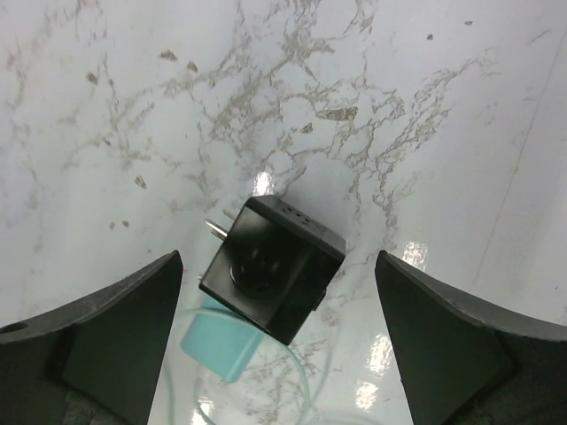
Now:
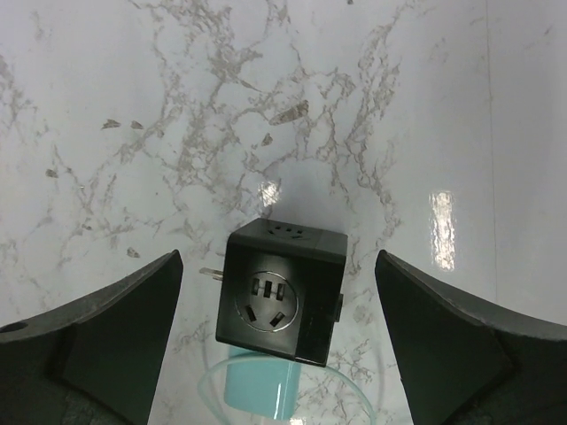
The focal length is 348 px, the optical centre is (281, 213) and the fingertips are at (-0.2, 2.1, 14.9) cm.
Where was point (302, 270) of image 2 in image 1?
[303, 253]
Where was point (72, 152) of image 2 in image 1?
[120, 66]
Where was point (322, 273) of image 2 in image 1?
[321, 262]
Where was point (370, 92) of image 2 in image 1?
[415, 123]
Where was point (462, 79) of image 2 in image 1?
[497, 144]
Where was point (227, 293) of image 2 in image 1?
[225, 249]
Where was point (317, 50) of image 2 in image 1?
[384, 68]
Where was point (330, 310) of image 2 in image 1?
[314, 297]
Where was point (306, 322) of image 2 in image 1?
[288, 300]
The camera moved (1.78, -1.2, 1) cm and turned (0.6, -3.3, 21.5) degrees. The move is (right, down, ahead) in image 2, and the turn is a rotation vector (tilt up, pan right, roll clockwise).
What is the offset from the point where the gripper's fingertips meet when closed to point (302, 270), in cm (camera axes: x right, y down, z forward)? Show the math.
Same point in image 1: (303, 253)
Lens distortion: small
Without the rotation = (303, 253) rotated by (-0.6, 3.3, -21.5) degrees = (337, 242)
Shift in x = 337 - 302 = 35 px
Pixels from centre = 337 - 281 = 56 px
Depth = (focal length * move right - pixels from centre * move ahead) / shift = (348 * 1.78 - 56 * 1) / 35 = (619.44 - 56) / 35 = 563.44 / 35 = 16.1 cm
Right of the camera = (x - centre x) * depth / focal length = (302 - 281) * 16.1 / 348 = 1.0 cm
Down from the camera = (y - centre y) * depth / focal length = (270 - 213) * 16.1 / 348 = 2.6 cm
Offset = (right, down, depth) - fingertips = (1.0, 2.6, 16.1) - (-0.2, 2.1, 14.9) = (1.2, 0.5, 1.2) cm
Between the fingers? maybe
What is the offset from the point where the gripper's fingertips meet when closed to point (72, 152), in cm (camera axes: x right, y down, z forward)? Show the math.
Same point in image 1: (120, 66)
Lens distortion: small
Without the rotation = (120, 66) rotated by (-0.6, 3.3, -21.5) degrees = (104, 138)
Shift in x = 104 - 72 = 32 px
Pixels from centre = 104 - 281 = -177 px
Depth = (focal length * move right - pixels from centre * move ahead) / shift = (348 * 1.78 - (-177) * 1) / 32 = (619.44 - (-177)) / 32 = 796.44 / 32 = 24.9 cm
Right of the camera ~ -15.2 cm
Down from the camera ~ -4.4 cm
Offset = (right, down, depth) - fingertips = (-15.2, -4.4, 24.9) - (-0.2, 2.1, 14.9) = (-15.0, -6.5, 10.0) cm
Between the fingers? no
